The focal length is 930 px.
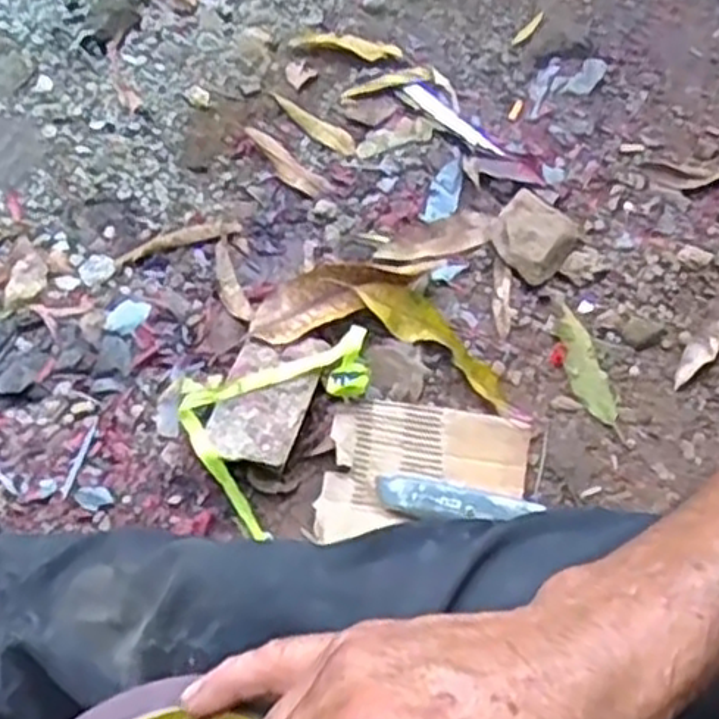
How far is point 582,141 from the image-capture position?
3.109 ft

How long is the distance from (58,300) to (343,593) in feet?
1.617

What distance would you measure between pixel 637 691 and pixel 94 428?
23.17 inches

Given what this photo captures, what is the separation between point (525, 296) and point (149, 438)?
36.1cm

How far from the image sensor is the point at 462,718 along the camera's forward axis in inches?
9.93

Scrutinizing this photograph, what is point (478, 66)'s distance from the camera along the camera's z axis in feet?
3.277

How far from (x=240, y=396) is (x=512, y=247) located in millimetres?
291

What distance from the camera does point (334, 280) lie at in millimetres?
821

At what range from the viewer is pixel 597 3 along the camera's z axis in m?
1.031

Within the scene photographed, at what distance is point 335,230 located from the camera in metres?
0.876

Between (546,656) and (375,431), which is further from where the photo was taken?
(375,431)

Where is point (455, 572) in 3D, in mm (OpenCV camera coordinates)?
(47, 104, 455)

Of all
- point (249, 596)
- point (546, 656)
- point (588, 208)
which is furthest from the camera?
point (588, 208)

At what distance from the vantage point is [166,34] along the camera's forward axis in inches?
37.97

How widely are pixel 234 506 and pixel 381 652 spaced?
0.488m

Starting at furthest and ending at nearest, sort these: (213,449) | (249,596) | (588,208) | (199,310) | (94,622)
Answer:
(588,208), (199,310), (213,449), (94,622), (249,596)

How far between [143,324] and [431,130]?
0.357 meters

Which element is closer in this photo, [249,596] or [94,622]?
[249,596]

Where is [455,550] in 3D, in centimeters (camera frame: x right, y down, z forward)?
(4.8, 9.7, 47.2)

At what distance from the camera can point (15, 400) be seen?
78.8 centimetres

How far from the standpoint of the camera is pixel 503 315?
2.782 ft

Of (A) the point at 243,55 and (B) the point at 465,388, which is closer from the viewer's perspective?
(B) the point at 465,388

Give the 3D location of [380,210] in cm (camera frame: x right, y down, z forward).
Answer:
(2.0, -14.4, 89.3)
